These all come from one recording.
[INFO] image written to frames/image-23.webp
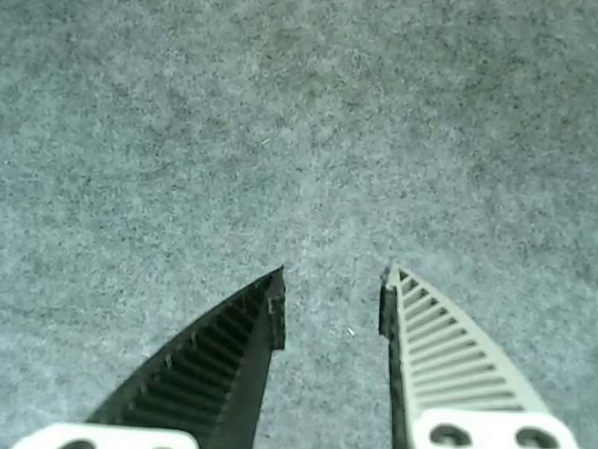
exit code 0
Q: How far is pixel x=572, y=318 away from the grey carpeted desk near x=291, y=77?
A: 5.1 inches
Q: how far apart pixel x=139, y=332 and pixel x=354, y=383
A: 2.9 inches
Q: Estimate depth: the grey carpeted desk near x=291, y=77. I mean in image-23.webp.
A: 7.1 inches
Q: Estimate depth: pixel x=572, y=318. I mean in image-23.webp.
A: 6.8 inches
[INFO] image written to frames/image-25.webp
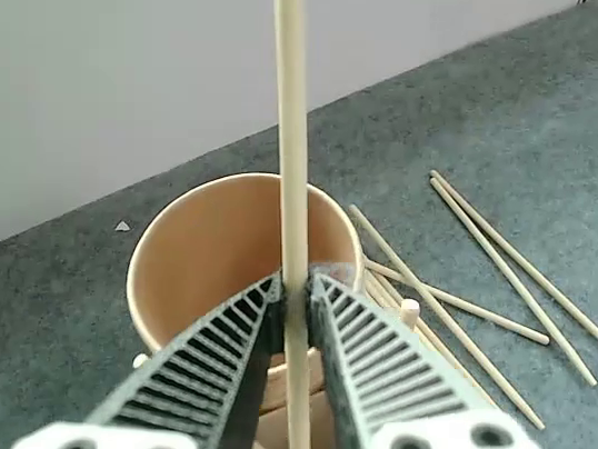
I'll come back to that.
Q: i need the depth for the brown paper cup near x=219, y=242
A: 8.4 inches
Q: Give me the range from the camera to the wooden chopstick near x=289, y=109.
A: 4.4 inches
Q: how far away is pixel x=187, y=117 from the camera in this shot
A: 17.4 inches
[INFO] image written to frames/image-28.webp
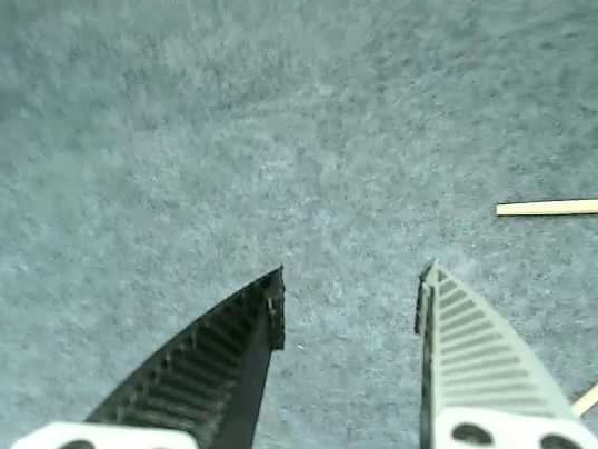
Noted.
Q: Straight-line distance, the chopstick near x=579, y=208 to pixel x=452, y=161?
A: 2.2 inches
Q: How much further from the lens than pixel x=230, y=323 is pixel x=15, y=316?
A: 6.4 inches
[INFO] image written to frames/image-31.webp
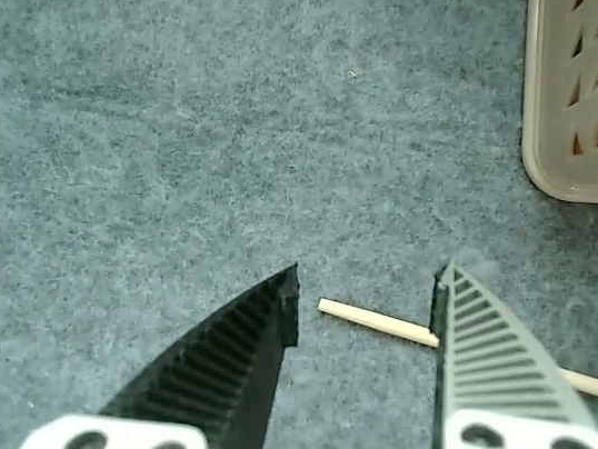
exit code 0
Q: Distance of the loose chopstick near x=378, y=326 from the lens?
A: 7.3 inches
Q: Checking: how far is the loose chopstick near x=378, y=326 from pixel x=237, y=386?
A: 3.9 inches
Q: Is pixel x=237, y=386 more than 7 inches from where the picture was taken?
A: no
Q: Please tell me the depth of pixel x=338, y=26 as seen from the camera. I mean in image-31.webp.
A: 7.6 inches
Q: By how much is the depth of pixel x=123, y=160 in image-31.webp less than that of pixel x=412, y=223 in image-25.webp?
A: 7.8 inches
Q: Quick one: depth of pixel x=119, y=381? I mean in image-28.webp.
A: 11.0 inches
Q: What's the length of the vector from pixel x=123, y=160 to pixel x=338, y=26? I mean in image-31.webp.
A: 3.9 inches
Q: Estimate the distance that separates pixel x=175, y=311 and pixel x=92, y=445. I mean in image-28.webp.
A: 7.4 inches
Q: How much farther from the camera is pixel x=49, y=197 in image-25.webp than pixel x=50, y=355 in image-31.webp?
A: 9.4 inches
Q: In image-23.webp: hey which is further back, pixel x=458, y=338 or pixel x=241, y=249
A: pixel x=241, y=249
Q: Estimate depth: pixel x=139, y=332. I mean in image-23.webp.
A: 6.7 inches
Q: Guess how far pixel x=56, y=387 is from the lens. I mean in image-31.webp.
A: 7.6 inches
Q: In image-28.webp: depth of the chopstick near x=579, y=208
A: 8.4 inches
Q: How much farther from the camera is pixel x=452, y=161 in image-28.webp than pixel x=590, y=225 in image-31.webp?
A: 1.3 inches
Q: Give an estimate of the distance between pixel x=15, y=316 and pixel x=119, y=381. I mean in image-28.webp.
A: 2.6 inches
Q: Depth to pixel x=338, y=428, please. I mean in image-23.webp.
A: 6.6 inches
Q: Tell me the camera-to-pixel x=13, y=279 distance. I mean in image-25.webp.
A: 16.0 inches
